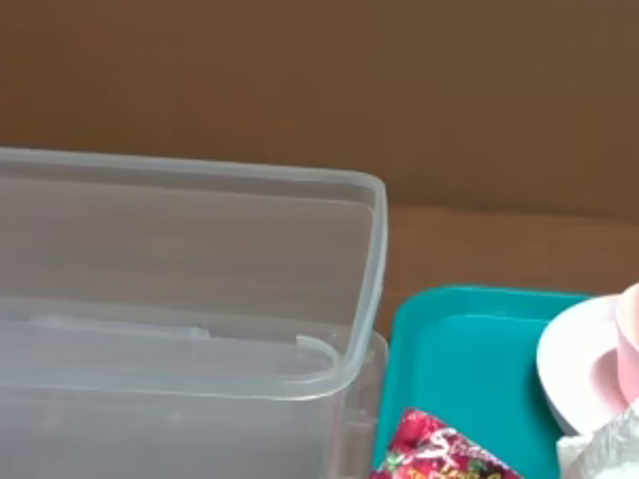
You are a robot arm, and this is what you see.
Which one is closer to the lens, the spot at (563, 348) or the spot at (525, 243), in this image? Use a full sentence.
Of the spot at (563, 348) and the spot at (525, 243), the lower depth value goes to the spot at (563, 348).

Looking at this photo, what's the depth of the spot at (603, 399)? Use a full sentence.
Measured from the camera, the spot at (603, 399) is 346 millimetres away.

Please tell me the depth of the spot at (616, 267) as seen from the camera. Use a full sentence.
From the viewpoint of this photo, the spot at (616, 267) is 507 millimetres away.

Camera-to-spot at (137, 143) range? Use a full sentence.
Measured from the camera, the spot at (137, 143) is 656 millimetres away.

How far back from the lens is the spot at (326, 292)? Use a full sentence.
The camera is separated from the spot at (326, 292) by 400 millimetres.

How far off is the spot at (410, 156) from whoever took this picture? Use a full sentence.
The camera sees the spot at (410, 156) at a depth of 603 millimetres.

